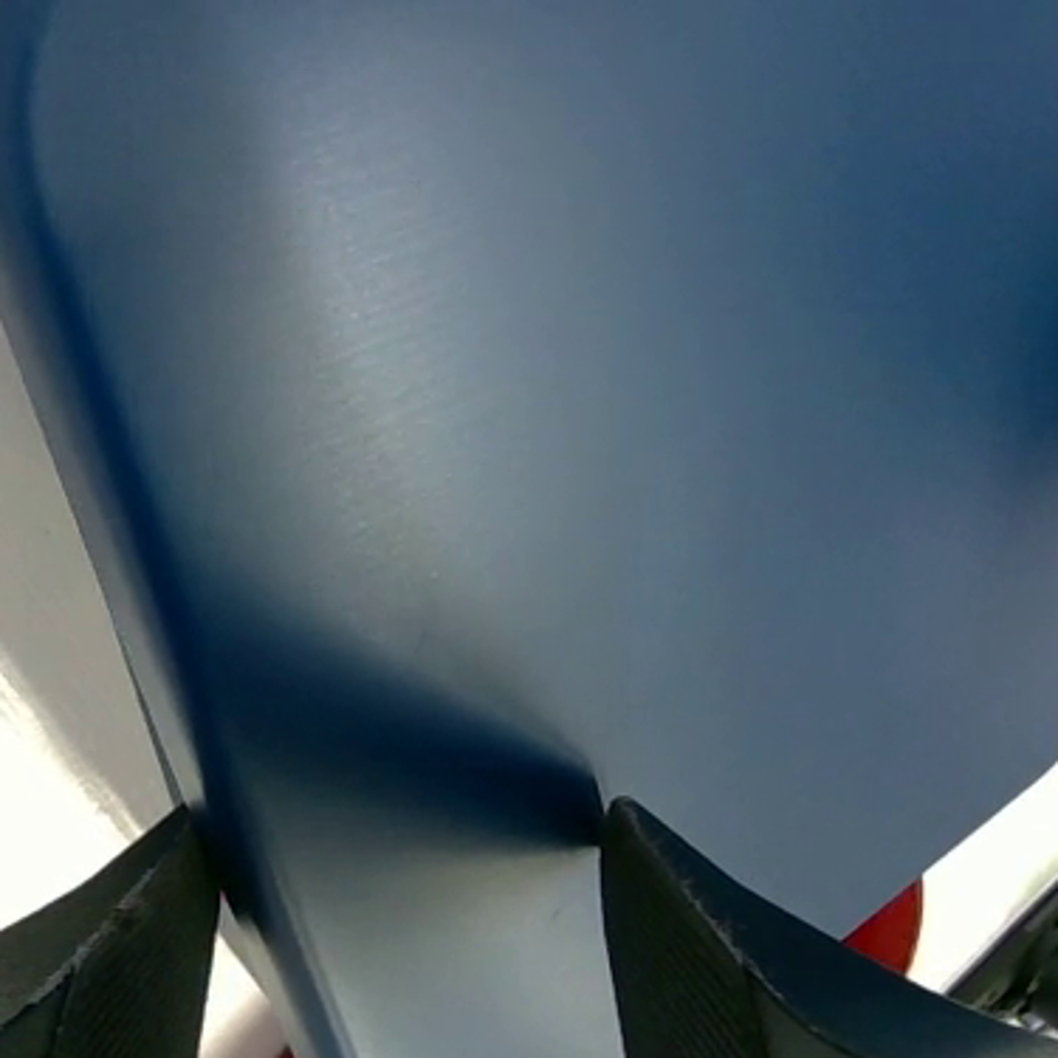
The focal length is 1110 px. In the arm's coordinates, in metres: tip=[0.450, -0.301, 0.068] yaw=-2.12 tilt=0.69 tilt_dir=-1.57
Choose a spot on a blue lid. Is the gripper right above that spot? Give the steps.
Blue lid: at (576, 402)
Going straight down, the gripper lands at: (406, 818)
Error right in the picture ≈ 0.012 m
Error up in the picture ≈ 0.059 m
Picture right, in the arm's axes = (cos(yaw), sin(yaw)) = (cos(-2.12), sin(-2.12)) = (-0.522, -0.853)
Picture up, in the arm's axes = (-sin(yaw), cos(yaw)) = (0.853, -0.522)
Move = error right × picture right + error up × picture up = 0.012 × (-0.522, -0.853) + 0.059 × (0.853, -0.522) = (0.044, -0.041) m
Target = tip + move = (0.450, -0.301) + (0.044, -0.041) = (0.494, -0.342) m
Distance to move = √(0.044² + (-0.041)²) = 0.060 m
Lined up (within 0.02 m)? 0.060 ≥ 0.02, so no
